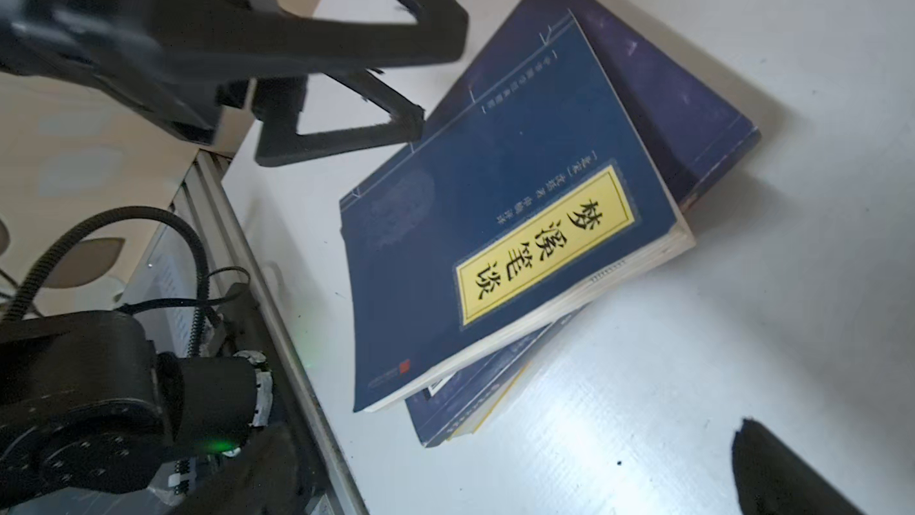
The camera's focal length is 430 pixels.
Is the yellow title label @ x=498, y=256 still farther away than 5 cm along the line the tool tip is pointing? yes
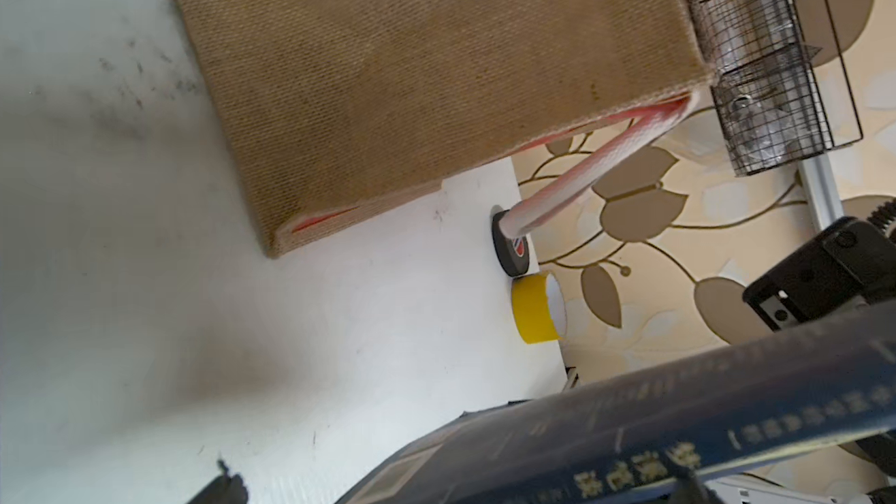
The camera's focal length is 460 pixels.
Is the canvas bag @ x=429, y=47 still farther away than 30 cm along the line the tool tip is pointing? no
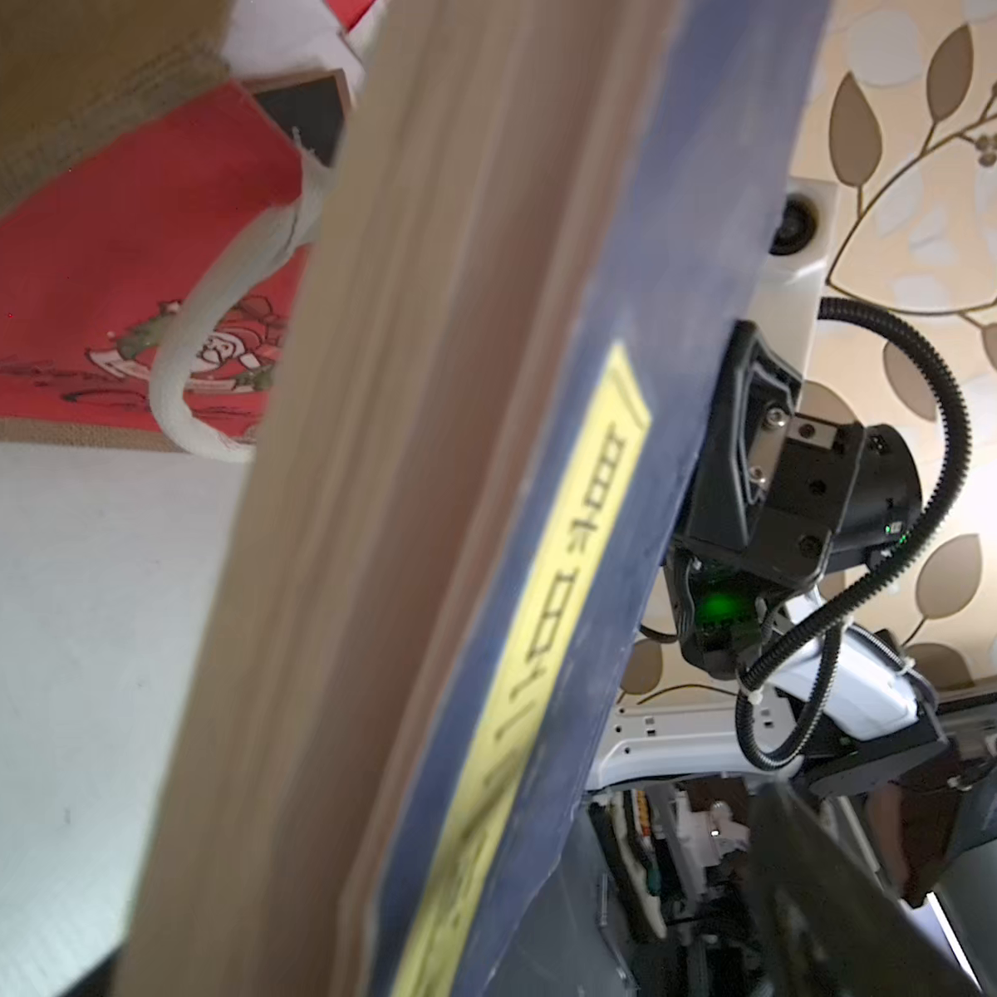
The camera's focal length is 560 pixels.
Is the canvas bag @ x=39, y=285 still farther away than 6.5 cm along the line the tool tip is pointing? yes
